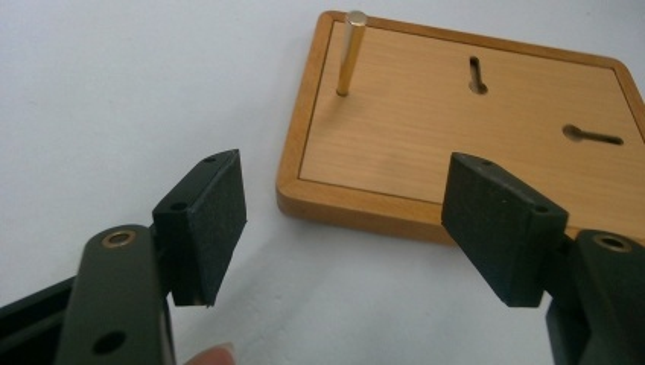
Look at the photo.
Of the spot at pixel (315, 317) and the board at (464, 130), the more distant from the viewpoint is the board at (464, 130).
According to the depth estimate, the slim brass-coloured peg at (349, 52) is 5.3 inches from the camera.
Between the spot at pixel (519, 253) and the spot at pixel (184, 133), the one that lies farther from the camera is the spot at pixel (184, 133).
